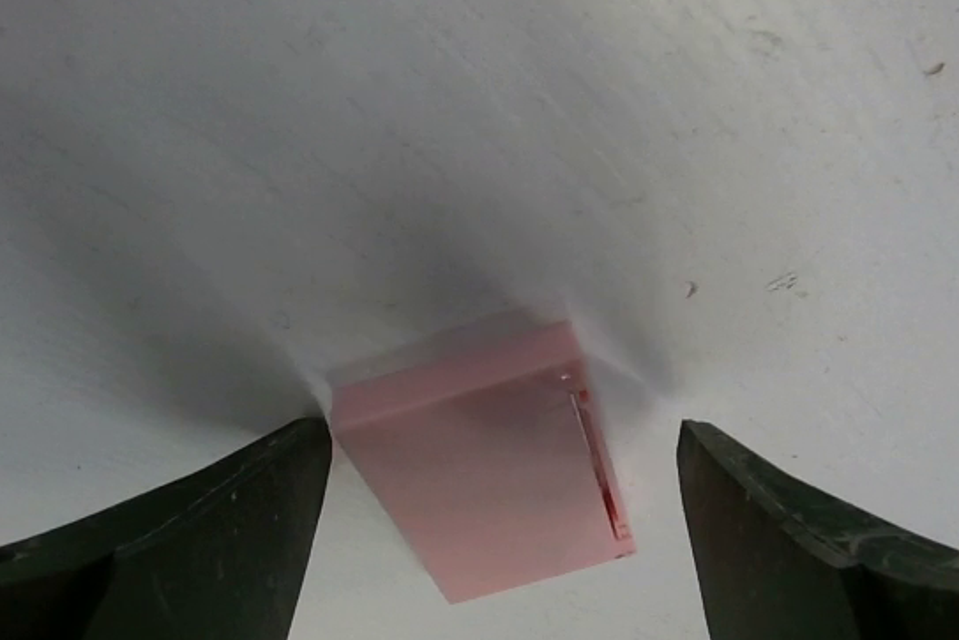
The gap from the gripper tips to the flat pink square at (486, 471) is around 1.5 cm.
